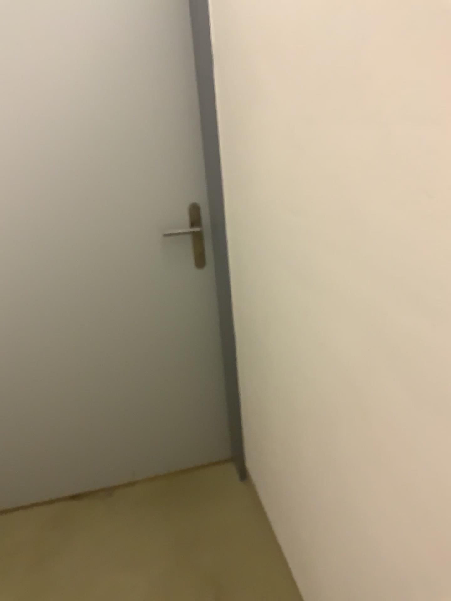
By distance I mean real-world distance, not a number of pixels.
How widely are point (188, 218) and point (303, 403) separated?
2.68 feet

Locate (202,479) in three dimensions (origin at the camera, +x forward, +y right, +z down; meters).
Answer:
(2.03, -0.09, 0.74)

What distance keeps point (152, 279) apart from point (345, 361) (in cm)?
100

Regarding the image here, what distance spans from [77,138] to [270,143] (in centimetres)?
72

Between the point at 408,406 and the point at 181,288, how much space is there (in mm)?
1196

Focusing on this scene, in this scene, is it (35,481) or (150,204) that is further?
(35,481)

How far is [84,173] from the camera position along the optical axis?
5.23 ft

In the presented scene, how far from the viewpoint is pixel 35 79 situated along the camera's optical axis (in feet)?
4.83

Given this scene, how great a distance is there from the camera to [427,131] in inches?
22.4

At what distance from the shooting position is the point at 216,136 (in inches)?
62.0

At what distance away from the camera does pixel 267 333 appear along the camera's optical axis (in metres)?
1.34

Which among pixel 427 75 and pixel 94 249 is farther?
pixel 94 249

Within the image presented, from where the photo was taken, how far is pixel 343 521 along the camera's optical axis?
1027mm

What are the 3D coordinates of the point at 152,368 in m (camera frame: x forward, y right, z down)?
(1.90, -0.27, 0.28)

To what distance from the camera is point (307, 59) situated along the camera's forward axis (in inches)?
33.7

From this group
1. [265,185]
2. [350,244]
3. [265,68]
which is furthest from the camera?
[265,185]

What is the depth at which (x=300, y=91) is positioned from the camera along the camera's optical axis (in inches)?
35.8

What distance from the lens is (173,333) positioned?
1867 mm

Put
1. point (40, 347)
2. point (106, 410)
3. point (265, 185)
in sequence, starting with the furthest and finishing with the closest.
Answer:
point (106, 410) > point (40, 347) > point (265, 185)

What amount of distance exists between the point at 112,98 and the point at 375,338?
45.6 inches

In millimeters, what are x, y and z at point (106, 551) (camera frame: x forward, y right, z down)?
(1741, -408, 887)

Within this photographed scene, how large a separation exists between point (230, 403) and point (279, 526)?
1.72 ft

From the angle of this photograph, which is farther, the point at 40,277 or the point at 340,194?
the point at 40,277
